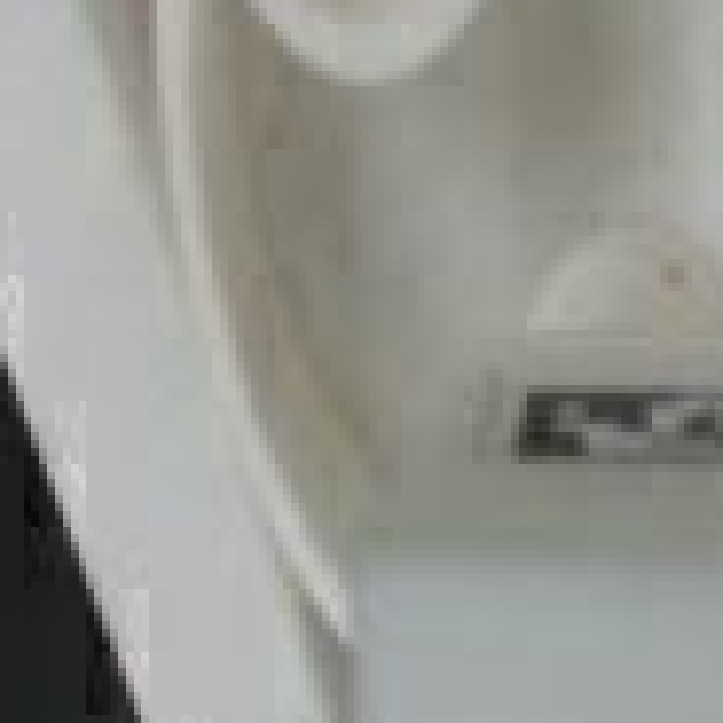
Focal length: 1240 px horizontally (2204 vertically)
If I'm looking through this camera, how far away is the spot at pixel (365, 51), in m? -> Depth: 0.127 metres.
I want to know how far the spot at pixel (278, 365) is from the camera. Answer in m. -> Approximately 0.147 metres.
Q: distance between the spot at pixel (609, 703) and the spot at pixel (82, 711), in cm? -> About 12.0 centimetres apart.
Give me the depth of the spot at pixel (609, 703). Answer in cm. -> Close to 7.6 centimetres.
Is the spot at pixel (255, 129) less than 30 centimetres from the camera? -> yep
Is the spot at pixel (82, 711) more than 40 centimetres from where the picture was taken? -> nope
